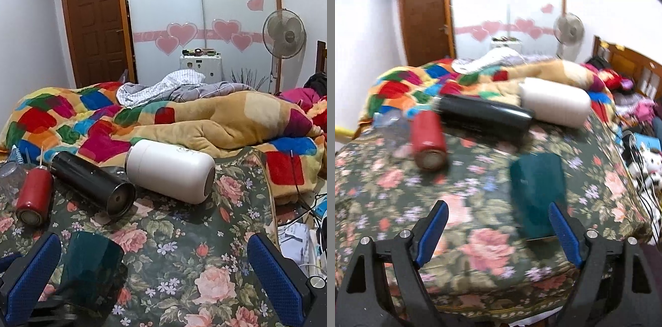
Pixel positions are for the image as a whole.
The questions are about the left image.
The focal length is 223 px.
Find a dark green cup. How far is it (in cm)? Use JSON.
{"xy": [90, 273], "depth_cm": 21.6}
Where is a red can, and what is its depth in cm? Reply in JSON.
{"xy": [35, 195], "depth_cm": 34.4}
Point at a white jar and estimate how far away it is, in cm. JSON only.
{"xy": [171, 171], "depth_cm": 32.9}
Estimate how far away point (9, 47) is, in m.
1.466
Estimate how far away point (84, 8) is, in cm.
211.0
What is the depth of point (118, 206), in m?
0.346
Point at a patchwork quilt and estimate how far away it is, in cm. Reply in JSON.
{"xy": [94, 125], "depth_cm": 80.4}
